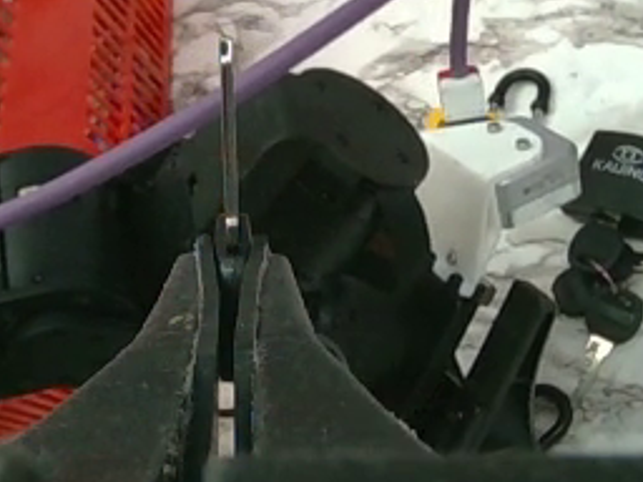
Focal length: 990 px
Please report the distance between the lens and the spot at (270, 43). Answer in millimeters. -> about 741 mm
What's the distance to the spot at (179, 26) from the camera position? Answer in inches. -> about 31.9 in
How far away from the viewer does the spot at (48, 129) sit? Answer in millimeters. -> about 579 mm
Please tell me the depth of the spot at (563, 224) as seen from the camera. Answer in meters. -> about 0.552 m
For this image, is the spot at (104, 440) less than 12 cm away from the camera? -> yes
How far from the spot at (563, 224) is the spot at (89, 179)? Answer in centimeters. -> about 31.7 cm
